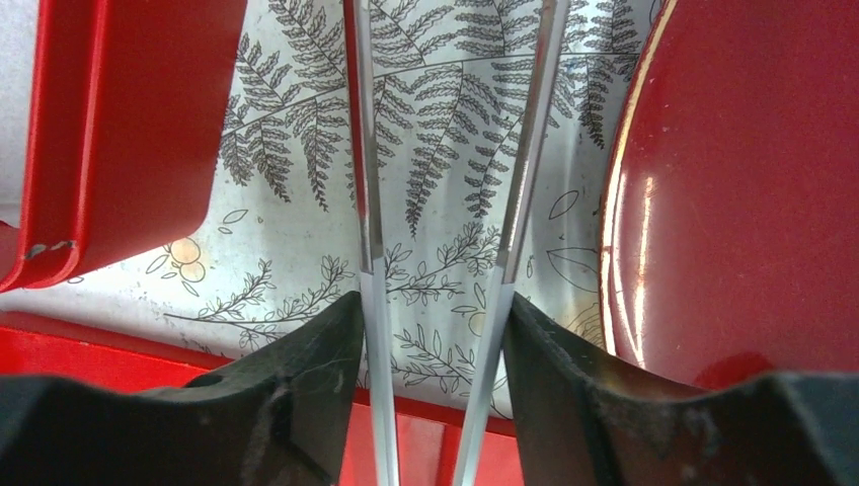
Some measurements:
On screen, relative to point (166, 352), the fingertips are higher.
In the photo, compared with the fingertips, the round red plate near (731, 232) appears higher.
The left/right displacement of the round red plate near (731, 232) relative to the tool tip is 9.9 centimetres to the right.
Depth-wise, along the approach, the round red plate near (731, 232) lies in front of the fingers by 1.4 centimetres.
